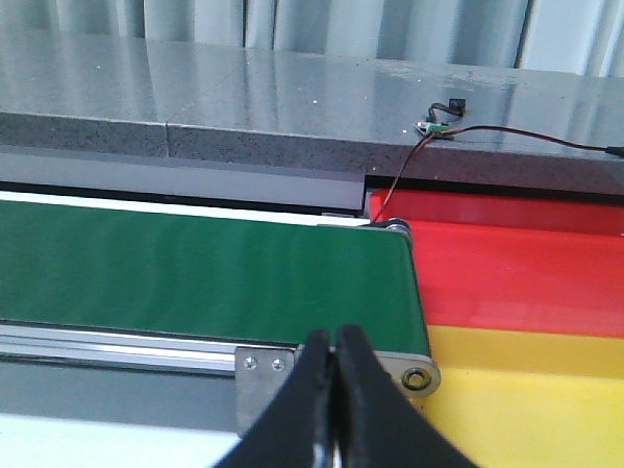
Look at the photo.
Can you tell me how I should move the hand, sideways, vertically and forward or back, to get to the adjoining yellow plastic tray located at (552, 411)?
Options: right: 144mm, down: 165mm, forward: 184mm | left: 144mm, up: 165mm, forward: 184mm | left: 144mm, down: 165mm, forward: 184mm | right: 144mm, up: 165mm, forward: 184mm
right: 144mm, down: 165mm, forward: 184mm
Are my finger tips less than 800mm off from the red plastic tray located at (505, 263)?
Options: Yes | No
Yes
